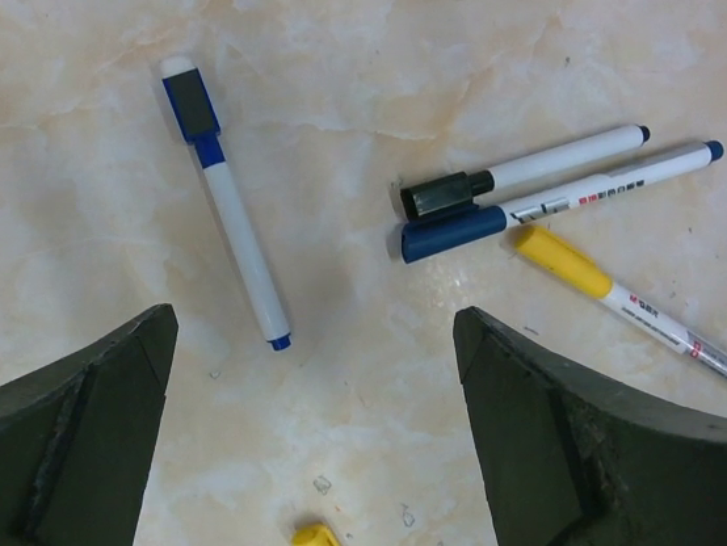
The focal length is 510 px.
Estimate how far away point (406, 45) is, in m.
0.196
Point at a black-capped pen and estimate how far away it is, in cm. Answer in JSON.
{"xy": [445, 193], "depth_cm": 19.0}
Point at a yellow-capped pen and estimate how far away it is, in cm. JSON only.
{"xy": [563, 261], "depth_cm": 20.0}
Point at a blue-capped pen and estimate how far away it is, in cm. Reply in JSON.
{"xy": [452, 235], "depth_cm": 19.3}
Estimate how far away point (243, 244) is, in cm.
18.8
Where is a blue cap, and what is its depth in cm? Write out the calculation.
Position in the image: (192, 103)
Opposite edges: (180, 74), (215, 164)
Apparent span = √((215 - 180)² + (164 - 74)²) = 97 px
Real span ≈ 3.2 cm
Distance from the camera = focal length × real span / apparent span = 510 × 3.2 / 97 = 16.8 cm
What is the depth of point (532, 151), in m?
0.205
